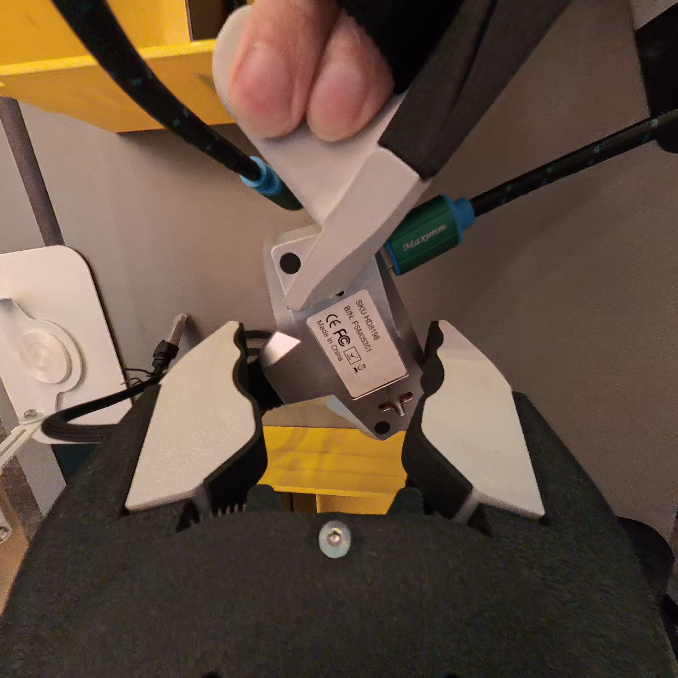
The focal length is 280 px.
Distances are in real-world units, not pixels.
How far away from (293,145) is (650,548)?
0.435 meters

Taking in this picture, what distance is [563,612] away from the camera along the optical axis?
0.042 m

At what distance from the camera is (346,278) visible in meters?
0.089

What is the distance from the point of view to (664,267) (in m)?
0.223

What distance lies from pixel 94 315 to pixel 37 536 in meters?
0.326

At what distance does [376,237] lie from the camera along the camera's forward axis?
0.076 meters

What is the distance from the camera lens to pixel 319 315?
4.09 inches

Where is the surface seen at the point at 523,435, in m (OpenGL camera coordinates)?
(0.047, -0.025, -0.073)

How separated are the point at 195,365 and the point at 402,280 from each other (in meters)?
0.199

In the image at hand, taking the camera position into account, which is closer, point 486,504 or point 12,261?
point 486,504

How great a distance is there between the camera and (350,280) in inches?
3.56

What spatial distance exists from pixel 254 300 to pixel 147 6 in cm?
24.0

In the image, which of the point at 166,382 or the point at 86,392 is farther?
the point at 86,392

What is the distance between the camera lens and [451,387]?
0.088 m

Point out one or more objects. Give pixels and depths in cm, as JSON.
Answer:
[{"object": "silver switch", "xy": [341, 352], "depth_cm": 11.0}, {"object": "green plug", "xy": [422, 238], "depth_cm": 10.0}]

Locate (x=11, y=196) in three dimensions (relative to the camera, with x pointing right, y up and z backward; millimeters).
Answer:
(-326, 141, -283)

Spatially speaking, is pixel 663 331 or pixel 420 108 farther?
pixel 663 331

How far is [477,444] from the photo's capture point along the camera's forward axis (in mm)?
71
